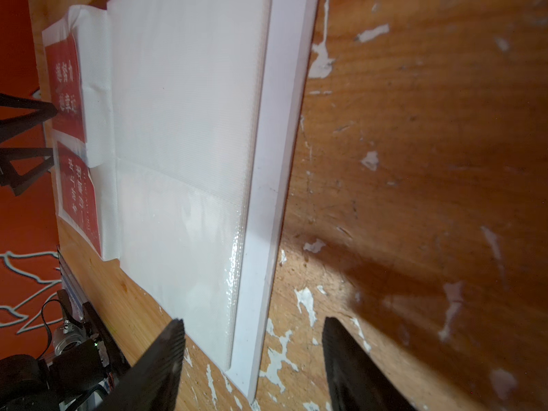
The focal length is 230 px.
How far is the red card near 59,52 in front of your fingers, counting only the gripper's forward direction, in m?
That'd be 0.223 meters.
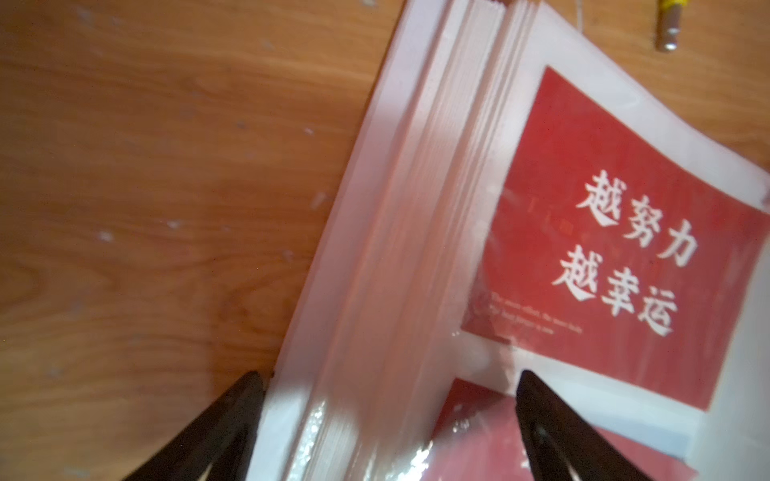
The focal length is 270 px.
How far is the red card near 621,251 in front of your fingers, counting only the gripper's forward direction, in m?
That'd be 0.035 meters.
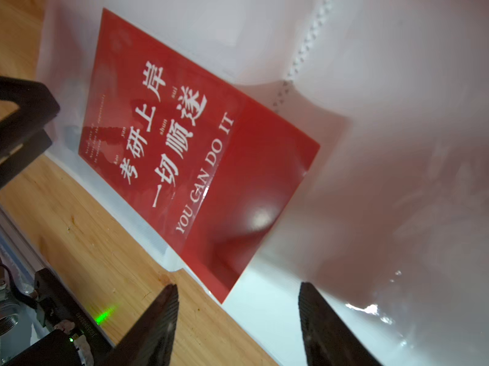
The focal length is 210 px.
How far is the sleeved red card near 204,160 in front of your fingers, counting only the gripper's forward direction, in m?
That'd be 0.040 meters.
